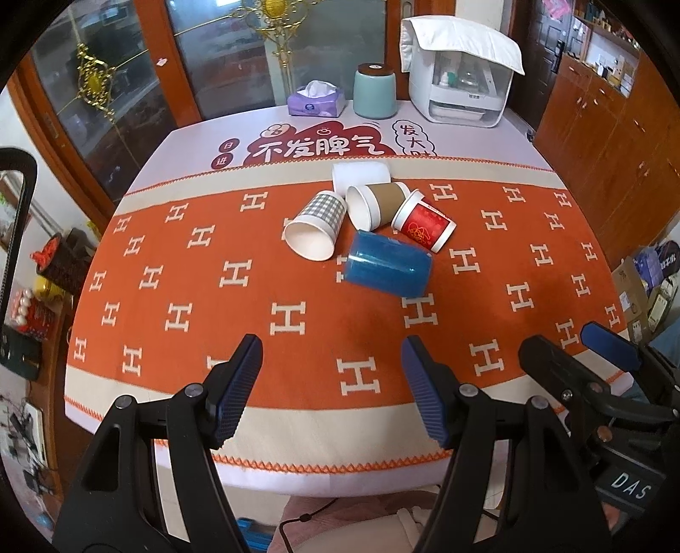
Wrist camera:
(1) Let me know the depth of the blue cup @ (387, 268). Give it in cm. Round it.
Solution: 31 centimeters
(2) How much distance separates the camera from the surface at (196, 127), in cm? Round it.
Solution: 68 centimeters
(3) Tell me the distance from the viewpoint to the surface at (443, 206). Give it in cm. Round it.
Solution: 44 centimeters
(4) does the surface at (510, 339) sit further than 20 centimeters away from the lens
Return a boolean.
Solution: true
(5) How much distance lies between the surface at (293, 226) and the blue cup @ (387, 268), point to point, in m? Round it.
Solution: 0.14 meters
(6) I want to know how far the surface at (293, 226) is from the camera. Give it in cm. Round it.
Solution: 35 centimeters
